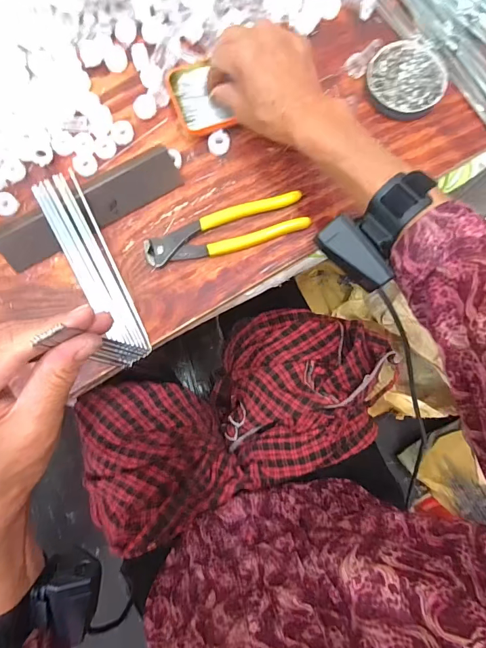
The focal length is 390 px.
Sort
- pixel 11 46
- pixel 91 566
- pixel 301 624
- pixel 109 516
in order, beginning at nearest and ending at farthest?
pixel 301 624
pixel 91 566
pixel 11 46
pixel 109 516

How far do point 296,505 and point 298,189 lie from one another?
0.34 metres

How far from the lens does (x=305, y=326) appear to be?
0.54 meters

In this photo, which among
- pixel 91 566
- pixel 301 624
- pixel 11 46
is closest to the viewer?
pixel 301 624

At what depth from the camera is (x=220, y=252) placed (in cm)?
39.2

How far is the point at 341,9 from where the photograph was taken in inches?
17.03

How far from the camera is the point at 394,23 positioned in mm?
435

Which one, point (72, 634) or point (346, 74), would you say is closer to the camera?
point (72, 634)

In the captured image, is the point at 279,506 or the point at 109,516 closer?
the point at 279,506

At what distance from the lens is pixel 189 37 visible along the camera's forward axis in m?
0.42

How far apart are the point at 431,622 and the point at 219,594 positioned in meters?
0.17

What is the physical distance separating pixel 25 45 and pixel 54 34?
0.107ft

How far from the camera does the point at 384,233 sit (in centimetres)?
31.9

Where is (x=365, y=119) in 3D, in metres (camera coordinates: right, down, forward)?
(0.132, -0.219, 0.413)

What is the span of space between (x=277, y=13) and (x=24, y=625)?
1.991 ft

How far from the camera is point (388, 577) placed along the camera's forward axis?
0.24 m

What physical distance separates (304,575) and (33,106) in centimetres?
51.2

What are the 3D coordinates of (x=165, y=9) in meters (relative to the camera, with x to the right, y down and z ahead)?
(-0.086, -0.348, 0.426)

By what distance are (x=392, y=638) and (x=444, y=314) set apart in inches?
8.19

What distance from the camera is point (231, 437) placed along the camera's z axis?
0.57 meters

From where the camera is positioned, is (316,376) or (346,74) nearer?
(346,74)

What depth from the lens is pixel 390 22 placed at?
434 millimetres

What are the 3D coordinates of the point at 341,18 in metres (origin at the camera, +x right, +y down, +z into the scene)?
(0.111, -0.345, 0.434)
